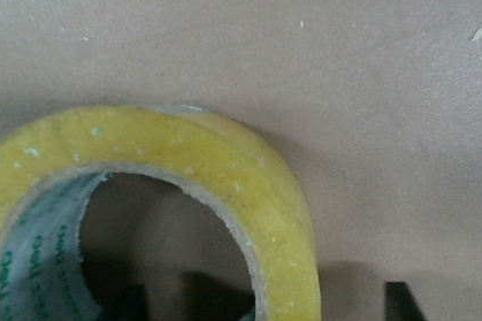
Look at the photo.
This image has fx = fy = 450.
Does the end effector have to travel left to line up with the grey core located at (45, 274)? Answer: yes
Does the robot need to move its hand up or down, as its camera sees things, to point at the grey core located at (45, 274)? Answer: Up, as the camera sees it.
